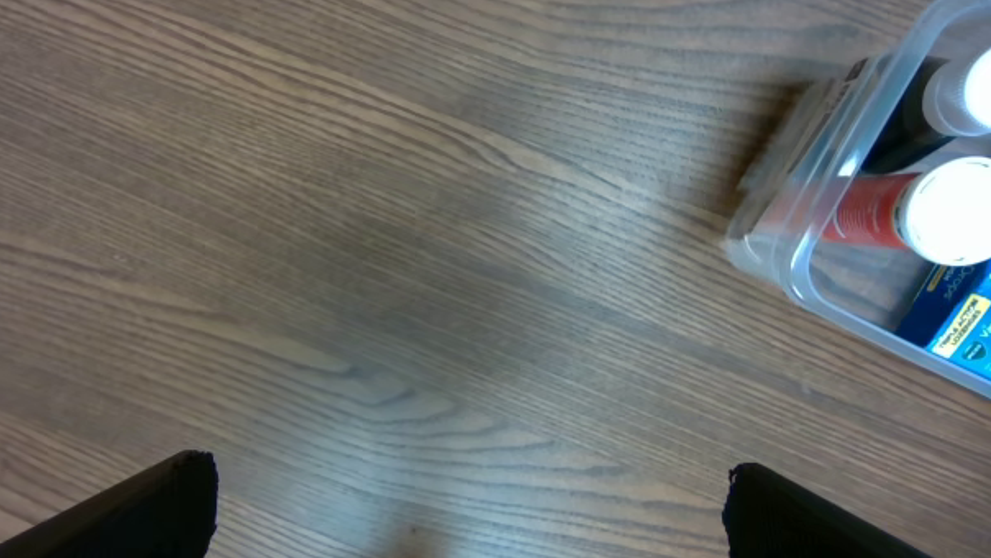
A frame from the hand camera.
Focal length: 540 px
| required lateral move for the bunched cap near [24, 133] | no bunched cap in this image |
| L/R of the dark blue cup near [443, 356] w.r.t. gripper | dark blue cup not found |
| left/right shift for the white cap near [944, 210] | 0.16 metres right |
| pixel of the container | [796, 178] |
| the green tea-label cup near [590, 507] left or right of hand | not in this picture |
